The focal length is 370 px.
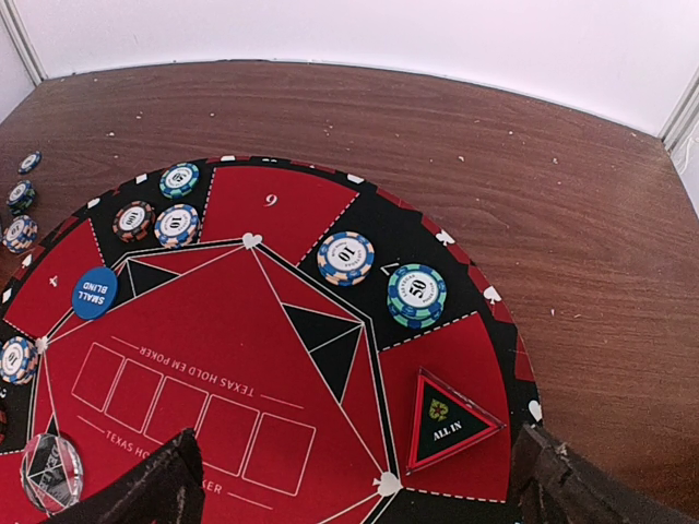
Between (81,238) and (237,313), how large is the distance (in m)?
0.19

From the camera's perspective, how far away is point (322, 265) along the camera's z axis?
26.3 centimetres

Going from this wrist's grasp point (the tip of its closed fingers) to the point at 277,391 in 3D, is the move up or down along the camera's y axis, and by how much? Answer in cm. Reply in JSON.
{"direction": "down", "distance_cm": 3.0}

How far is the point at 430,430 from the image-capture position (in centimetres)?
20.7

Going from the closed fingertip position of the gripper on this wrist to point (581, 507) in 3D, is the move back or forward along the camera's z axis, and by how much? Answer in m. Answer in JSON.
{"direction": "back", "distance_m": 0.035}

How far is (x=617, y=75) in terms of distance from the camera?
38.3 cm

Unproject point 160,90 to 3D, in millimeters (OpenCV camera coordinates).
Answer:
(-268, -232, 426)

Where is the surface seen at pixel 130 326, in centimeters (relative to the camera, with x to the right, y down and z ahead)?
(-17.0, 5.1, 24.2)

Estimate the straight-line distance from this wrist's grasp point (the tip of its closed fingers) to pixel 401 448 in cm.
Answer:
13.1

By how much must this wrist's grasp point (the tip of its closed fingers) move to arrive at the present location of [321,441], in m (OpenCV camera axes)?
(-0.022, 0.057, 0.115)

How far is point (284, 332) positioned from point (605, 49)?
516 millimetres

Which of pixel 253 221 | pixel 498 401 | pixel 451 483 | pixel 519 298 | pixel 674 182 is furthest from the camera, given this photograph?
pixel 674 182

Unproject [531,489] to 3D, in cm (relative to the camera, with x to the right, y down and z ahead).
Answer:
(4.9, 6.3, 8.0)

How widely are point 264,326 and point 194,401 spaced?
71 millimetres

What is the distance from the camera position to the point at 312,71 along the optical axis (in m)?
0.44

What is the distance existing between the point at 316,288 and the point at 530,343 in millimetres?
161

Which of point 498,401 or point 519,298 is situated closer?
point 498,401

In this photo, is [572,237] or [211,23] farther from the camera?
[211,23]

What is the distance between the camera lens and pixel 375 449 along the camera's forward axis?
0.20m

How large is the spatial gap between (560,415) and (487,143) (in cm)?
27.4

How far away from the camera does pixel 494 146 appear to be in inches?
14.20

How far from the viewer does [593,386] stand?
0.734 feet

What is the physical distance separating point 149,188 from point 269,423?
9.81 inches

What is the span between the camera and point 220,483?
18.9 centimetres

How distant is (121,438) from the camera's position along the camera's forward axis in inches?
7.76

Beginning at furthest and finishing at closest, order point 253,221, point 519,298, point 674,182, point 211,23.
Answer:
point 211,23 → point 674,182 → point 253,221 → point 519,298

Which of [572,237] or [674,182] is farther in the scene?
[674,182]
